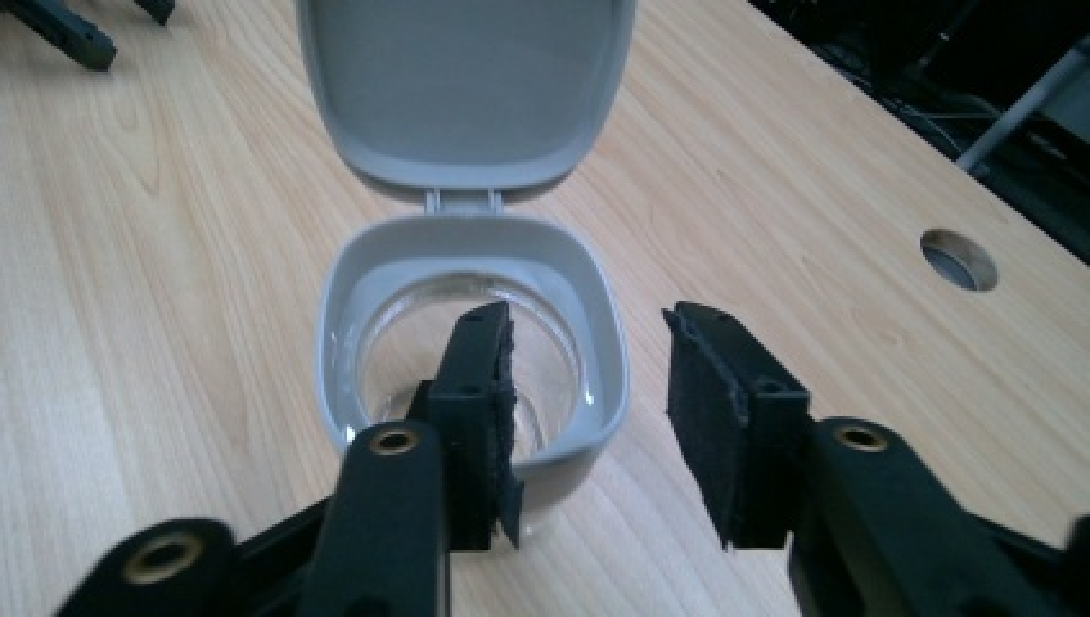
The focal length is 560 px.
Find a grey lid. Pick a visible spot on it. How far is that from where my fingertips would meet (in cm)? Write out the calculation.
Where the fingertips would meet: pixel (588, 340), depth ≈ 11.2 cm
Grey lid: pixel (464, 86), depth ≈ 14.2 cm
Ahead = object depth − fingertip depth = 14.2 − 11.2 = 3.0 cm
Right of the fingertips ≈ -2.9 cm
Down from the fingertips ≈ -6.3 cm
Distance = √(ahead² + right² + down²) = √(3.0² + (-2.9)² + (-6.3)²) = 7.6 cm
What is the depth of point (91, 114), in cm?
28.9
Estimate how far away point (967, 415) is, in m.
0.279
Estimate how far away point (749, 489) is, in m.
0.076
